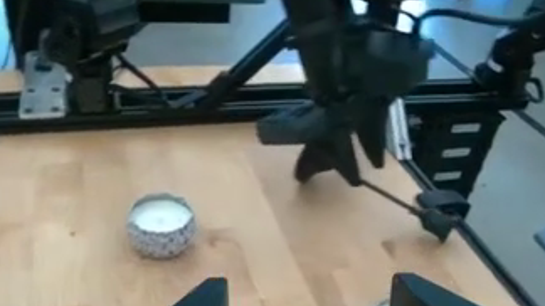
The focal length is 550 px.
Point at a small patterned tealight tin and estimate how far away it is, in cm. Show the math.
Location: (162, 227)
Edge pixels: (126, 226), (195, 226)
Apparent size = 195 − 126 = 69 px
Physical size ≈ 6.1 cm
Depth = focal length × physical size ÷ apparent size = 550 × 6.1 ÷ 69 = 48.6 cm
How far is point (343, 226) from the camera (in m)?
0.565
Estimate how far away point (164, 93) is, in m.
0.720
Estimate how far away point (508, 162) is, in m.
2.492
